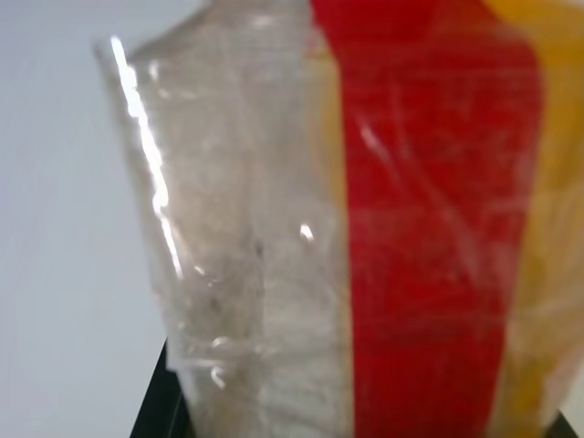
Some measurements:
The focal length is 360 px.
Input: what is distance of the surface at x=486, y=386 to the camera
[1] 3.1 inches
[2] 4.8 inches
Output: 1
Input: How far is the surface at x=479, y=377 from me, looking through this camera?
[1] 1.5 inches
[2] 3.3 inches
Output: 2
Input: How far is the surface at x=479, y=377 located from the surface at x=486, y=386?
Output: 0.2 inches
